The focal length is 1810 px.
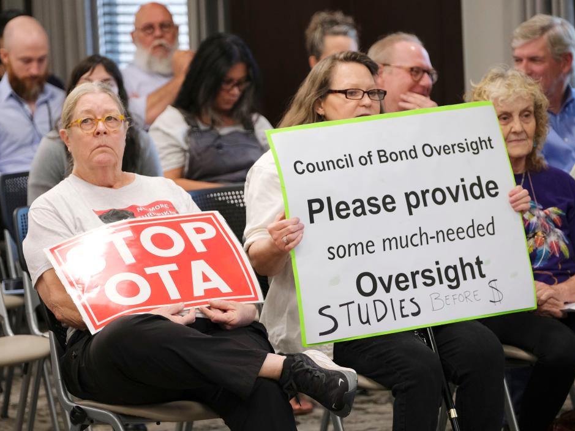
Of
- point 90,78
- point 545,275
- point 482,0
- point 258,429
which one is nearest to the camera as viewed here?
point 258,429

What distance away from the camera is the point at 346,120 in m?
5.34

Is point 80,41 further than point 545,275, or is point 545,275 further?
point 80,41

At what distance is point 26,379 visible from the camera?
6.64m

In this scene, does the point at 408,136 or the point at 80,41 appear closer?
the point at 408,136

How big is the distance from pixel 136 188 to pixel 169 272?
2.67 ft

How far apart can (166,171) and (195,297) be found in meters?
3.70

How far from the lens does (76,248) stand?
200 inches

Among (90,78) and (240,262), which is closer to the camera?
(240,262)

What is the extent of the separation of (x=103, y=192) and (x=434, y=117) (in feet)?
3.53

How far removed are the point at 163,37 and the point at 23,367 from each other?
5887 millimetres

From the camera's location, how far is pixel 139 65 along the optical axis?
40.4 ft

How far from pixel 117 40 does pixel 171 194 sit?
30.6 ft

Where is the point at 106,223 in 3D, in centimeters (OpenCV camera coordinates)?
(-55, 3, 550)

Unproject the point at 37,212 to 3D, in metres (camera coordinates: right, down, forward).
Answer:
(-0.75, -0.01, 5.41)

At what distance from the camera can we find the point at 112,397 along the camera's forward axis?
16.2ft

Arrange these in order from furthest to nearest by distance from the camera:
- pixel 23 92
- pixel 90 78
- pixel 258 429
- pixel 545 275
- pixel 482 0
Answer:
pixel 482 0
pixel 23 92
pixel 90 78
pixel 545 275
pixel 258 429

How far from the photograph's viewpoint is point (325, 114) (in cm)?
596

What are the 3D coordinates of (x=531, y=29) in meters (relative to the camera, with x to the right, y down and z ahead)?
(1.27, -0.96, 9.40)

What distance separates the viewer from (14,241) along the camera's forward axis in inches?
334

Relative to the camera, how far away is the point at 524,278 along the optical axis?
5.56 metres

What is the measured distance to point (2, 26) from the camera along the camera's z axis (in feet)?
36.6

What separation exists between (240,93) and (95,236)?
420 cm
